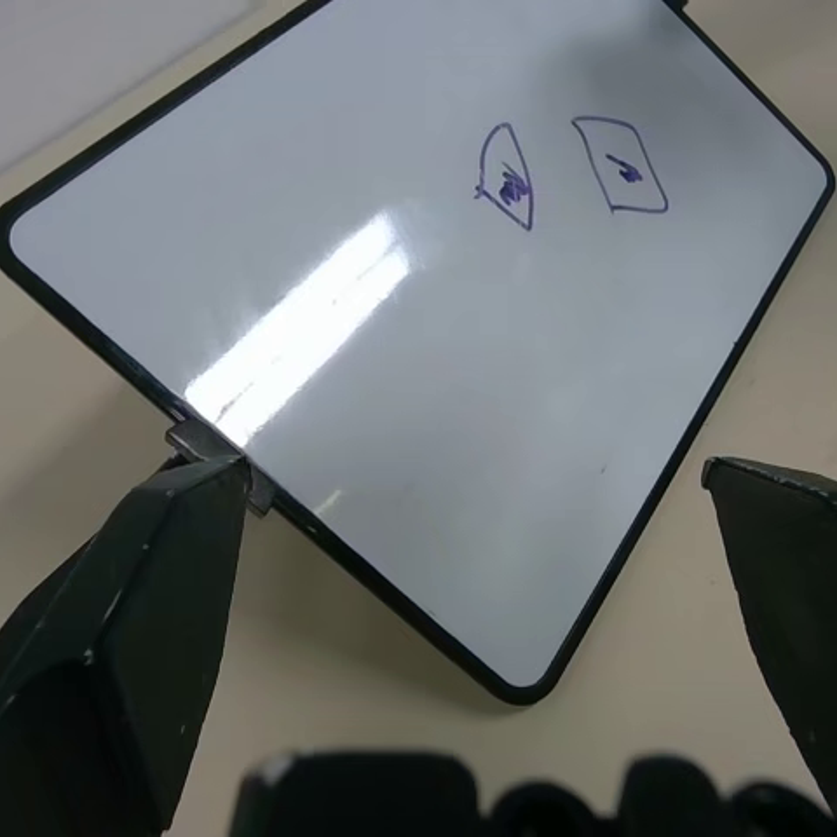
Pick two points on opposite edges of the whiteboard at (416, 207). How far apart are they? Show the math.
Actual size ~ 19.2 cm
Edge pixels: (237, 52), (686, 440)
Size in pixels = sqrt((686 - 237)**2 + (440 - 52)**2) = 593 px
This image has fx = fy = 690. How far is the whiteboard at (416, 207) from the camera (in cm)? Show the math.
Depth = focal length * actual size / size in pixels = 690 * 19.2 / 593 = 22.3 cm
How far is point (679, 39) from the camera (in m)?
0.294
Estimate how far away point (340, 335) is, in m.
0.199
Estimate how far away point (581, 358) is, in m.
0.230
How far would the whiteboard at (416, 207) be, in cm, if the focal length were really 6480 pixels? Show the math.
Depth = focal length * actual size / size in pixels = 6480 * 19.2 / 593 = 209.8 cm
